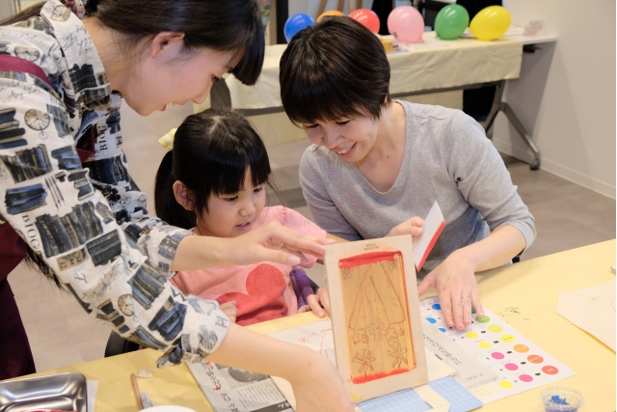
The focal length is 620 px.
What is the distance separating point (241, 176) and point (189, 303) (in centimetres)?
63

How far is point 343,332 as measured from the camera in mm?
1045

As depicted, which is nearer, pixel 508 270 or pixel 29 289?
pixel 508 270

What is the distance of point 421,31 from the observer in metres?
3.74

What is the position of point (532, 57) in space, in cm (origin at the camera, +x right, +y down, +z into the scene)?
(146, -97, 402)

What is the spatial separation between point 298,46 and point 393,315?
0.65 meters

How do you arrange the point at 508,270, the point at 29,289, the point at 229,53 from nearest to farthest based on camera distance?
the point at 229,53 → the point at 508,270 → the point at 29,289

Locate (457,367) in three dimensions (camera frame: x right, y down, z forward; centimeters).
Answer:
(27, 29, 112)

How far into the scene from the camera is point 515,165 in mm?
4168

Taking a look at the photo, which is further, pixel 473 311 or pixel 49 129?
pixel 473 311

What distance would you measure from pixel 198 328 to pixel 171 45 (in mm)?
405

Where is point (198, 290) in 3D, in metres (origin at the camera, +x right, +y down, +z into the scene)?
(-0.27, 0.20, 1.49)

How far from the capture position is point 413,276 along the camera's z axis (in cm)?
110

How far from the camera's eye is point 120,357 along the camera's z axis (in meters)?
1.18

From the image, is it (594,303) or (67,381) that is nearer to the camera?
(67,381)

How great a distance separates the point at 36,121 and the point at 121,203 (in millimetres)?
444

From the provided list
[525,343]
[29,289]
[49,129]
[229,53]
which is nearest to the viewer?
[49,129]

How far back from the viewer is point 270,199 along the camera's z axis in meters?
3.78

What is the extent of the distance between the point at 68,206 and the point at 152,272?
14cm

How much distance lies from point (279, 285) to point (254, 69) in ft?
2.15

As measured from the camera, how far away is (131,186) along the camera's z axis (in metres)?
1.22

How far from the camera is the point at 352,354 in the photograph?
1.06 metres

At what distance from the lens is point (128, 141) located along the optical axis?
4.80 m
